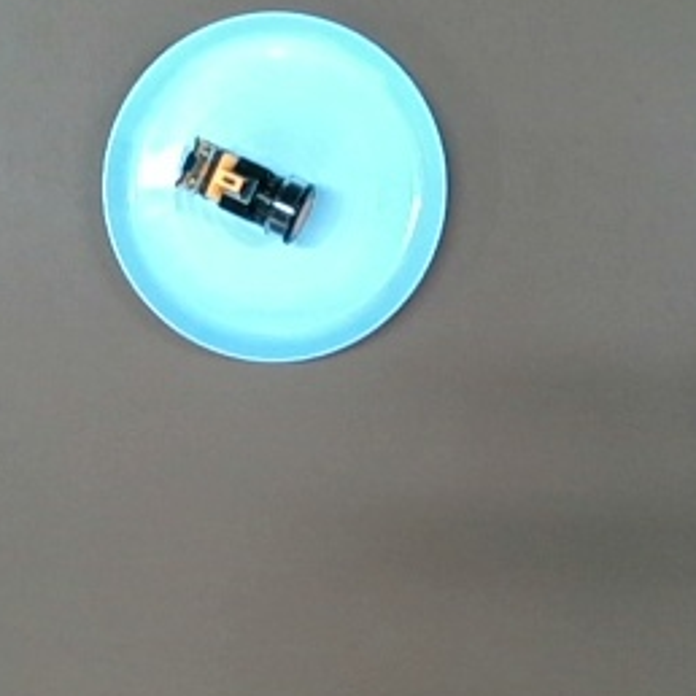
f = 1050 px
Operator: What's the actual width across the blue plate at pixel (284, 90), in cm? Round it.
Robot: around 19 cm
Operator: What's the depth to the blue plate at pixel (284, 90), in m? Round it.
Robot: around 0.57 m
